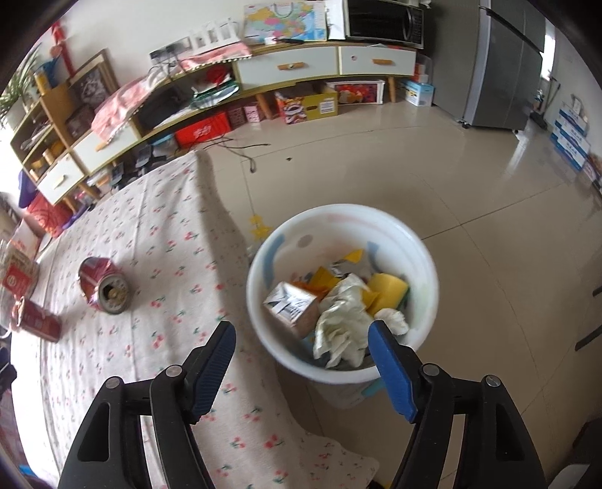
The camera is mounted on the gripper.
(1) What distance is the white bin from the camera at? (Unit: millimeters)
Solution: about 241 mm
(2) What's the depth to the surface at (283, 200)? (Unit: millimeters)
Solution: about 699 mm
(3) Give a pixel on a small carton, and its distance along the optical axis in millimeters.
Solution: (292, 307), 208 mm
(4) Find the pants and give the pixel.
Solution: no pants visible
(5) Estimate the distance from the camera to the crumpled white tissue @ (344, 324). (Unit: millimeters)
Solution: about 207 mm
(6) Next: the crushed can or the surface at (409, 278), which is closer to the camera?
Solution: the crushed can
